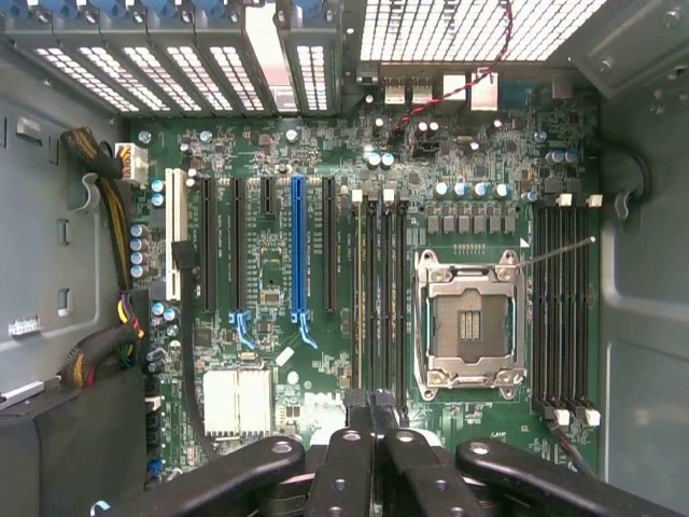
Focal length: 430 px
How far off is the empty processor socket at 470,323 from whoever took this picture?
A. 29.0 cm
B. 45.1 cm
A. 29.0 cm
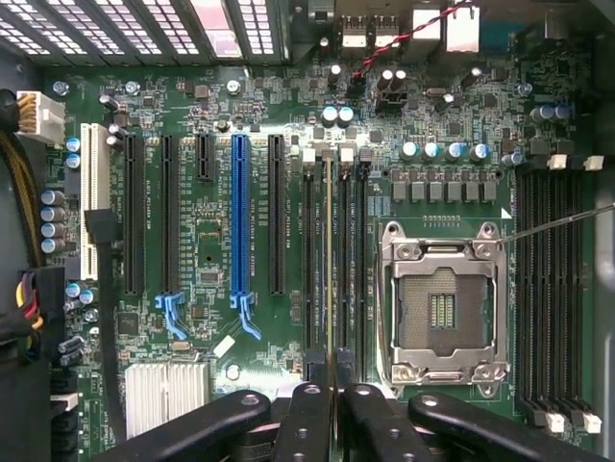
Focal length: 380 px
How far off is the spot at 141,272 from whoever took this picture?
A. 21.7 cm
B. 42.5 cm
A. 21.7 cm
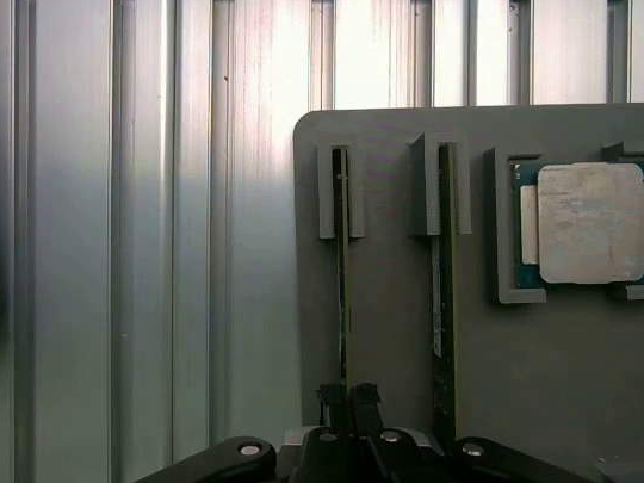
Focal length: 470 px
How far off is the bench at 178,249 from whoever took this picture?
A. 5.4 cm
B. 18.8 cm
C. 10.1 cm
B. 18.8 cm
